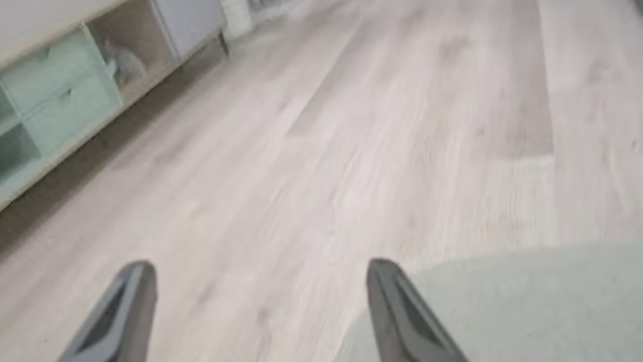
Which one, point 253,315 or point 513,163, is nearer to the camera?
point 253,315

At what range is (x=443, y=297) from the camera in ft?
1.217

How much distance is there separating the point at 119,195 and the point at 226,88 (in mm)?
803

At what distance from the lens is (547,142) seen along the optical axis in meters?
1.200

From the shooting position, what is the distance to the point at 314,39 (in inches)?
100.33

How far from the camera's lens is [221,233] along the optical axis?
4.196 ft

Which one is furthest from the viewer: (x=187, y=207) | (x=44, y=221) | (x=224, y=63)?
(x=224, y=63)

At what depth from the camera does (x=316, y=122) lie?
168.3cm

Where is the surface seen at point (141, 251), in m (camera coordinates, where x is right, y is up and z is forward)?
(-0.457, -0.178, 1.316)

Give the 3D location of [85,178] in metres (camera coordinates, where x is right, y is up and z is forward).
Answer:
(-0.874, 0.011, 1.919)

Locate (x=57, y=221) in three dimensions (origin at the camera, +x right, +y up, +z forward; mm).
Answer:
(-852, -129, 1653)

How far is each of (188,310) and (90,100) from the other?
1155mm

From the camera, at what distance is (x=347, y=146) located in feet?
4.849

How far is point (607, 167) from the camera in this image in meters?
1.063

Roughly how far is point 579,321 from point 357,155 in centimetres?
111.1

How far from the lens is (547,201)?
1029 mm

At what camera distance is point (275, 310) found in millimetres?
977

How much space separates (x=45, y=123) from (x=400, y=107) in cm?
113.3

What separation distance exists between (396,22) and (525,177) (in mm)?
1386

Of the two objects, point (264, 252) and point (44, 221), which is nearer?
point (264, 252)

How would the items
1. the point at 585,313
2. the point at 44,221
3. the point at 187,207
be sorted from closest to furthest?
the point at 585,313 → the point at 187,207 → the point at 44,221

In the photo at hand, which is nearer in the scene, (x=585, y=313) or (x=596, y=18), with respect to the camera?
(x=585, y=313)

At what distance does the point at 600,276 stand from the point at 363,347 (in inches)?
5.98
